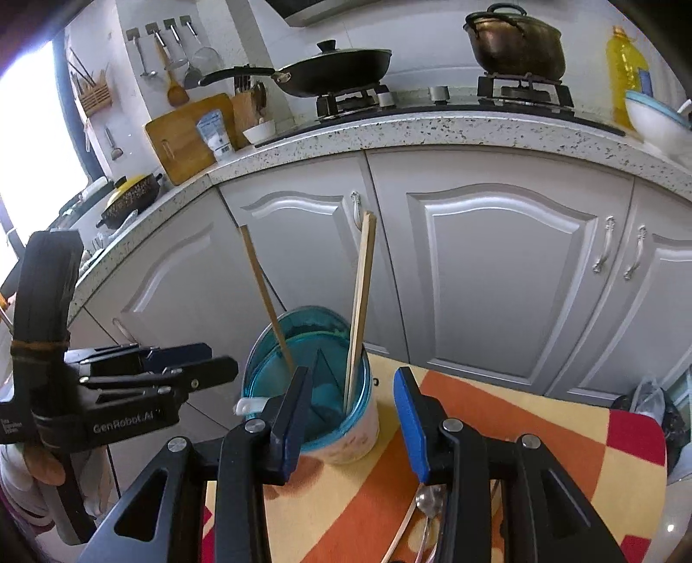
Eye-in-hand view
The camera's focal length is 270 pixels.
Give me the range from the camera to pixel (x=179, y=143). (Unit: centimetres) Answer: about 65.0 centimetres
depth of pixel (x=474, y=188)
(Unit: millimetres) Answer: about 343 millimetres
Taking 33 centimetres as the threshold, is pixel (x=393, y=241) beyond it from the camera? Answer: yes
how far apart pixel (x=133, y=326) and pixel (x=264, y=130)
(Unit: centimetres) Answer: about 69.2 centimetres
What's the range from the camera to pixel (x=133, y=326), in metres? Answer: about 0.481 metres
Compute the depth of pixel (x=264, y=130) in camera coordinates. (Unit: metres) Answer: about 0.690 metres
